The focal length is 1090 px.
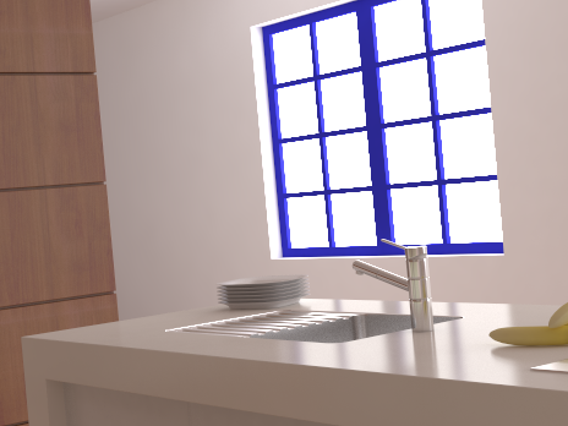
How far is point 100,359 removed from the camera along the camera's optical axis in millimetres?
2423

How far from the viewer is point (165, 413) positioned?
2.33m

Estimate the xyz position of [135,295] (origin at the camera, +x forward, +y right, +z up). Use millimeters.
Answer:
(7848, -1082, -603)

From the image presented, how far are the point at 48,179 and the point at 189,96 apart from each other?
3.50 m

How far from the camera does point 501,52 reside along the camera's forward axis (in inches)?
210

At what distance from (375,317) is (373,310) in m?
0.06

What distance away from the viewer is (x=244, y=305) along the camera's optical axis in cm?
294

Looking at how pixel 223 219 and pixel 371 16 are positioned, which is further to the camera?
pixel 223 219

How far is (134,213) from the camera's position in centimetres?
778

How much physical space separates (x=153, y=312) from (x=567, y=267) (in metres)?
3.39

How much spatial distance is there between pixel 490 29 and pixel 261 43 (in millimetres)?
1768

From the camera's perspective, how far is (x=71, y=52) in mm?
3838

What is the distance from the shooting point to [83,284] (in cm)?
383

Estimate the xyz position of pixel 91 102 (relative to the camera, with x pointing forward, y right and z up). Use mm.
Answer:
(3883, -697, 402)

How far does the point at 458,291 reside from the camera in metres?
5.65

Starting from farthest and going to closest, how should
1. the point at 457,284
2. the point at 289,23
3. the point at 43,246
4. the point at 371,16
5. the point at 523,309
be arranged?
the point at 289,23, the point at 371,16, the point at 457,284, the point at 43,246, the point at 523,309

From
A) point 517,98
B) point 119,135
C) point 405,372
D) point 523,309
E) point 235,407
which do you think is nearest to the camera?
point 405,372

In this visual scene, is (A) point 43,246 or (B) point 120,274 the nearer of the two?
(A) point 43,246

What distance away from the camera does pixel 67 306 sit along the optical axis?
3.78 metres

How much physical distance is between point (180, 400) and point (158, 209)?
17.5 feet

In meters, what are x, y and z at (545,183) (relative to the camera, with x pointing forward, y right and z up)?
(5.22, 1.20, 0.14)

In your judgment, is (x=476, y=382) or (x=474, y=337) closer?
(x=476, y=382)

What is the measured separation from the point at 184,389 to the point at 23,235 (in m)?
1.66
